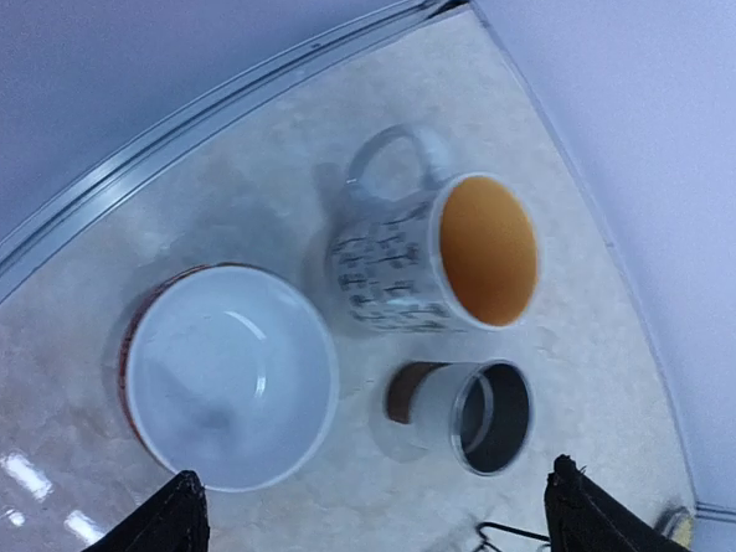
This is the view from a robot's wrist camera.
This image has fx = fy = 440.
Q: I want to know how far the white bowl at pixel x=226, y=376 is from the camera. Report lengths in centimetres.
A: 24.3 cm
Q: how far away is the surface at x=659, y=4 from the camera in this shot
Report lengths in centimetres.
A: 31.7 cm
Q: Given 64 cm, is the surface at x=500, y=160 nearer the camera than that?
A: yes
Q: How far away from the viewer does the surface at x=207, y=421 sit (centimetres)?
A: 23.0 cm
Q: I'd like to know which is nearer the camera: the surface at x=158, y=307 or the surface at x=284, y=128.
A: the surface at x=158, y=307
